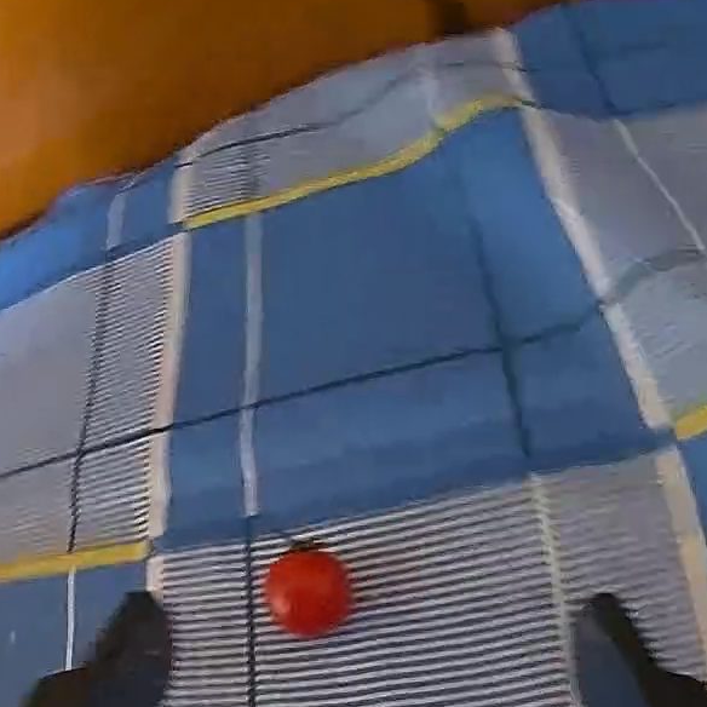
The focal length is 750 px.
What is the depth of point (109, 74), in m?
0.36
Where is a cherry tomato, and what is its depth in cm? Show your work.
Pixel: (309, 597)
Edge pixels: (307, 546), (307, 636)
Apparent size = 636 - 546 = 90 px
True size: about 2.6 cm
Distance = focal length * true size / apparent size = 750 * 2.6 / 90 = 21.7 cm
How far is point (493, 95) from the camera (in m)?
0.29
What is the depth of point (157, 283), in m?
0.33
